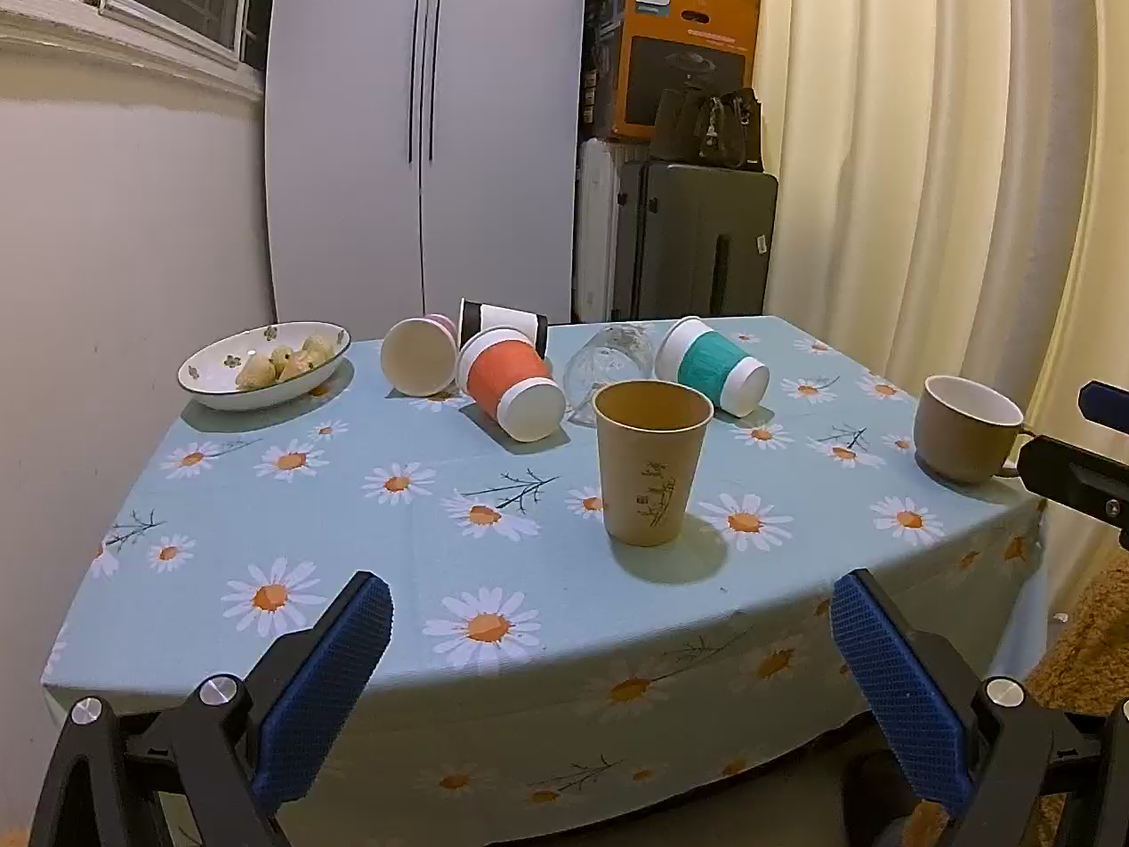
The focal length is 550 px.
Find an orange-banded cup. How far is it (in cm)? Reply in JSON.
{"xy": [501, 369], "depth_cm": 43.8}
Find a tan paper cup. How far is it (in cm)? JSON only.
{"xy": [644, 502], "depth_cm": 31.9}
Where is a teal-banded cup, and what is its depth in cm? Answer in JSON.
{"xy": [698, 357], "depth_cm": 50.0}
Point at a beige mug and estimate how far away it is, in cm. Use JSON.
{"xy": [970, 425], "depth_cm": 38.1}
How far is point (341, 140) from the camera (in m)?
1.356
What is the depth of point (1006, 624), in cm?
42.2
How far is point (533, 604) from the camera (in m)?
0.288
